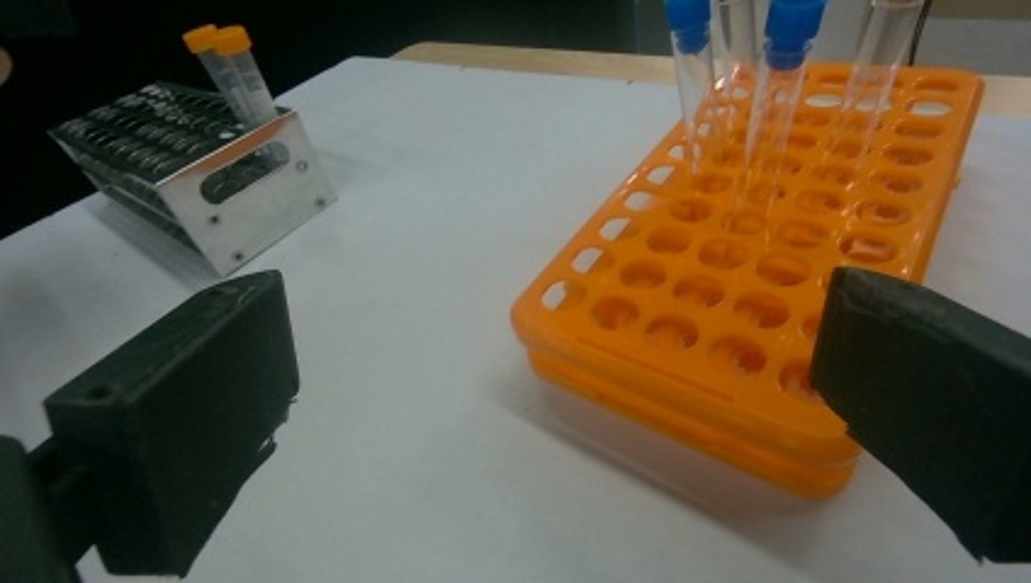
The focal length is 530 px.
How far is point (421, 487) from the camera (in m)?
0.214
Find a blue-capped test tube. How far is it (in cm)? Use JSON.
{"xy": [781, 91], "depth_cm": 17.7}
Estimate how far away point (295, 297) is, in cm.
32.5
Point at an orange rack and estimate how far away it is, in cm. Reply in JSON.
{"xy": [667, 309], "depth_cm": 18.9}
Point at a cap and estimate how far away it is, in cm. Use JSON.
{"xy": [229, 37], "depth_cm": 32.0}
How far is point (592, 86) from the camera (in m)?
0.461
